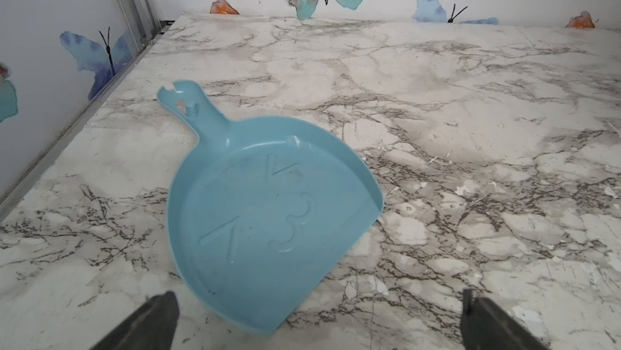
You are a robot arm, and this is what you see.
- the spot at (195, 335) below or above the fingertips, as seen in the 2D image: Below
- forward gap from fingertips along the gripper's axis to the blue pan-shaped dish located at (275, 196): 122 mm
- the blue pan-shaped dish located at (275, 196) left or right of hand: Left
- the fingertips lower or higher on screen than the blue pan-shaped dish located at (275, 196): Lower
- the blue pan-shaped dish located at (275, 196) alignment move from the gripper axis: 32 mm to the left, 54 mm down
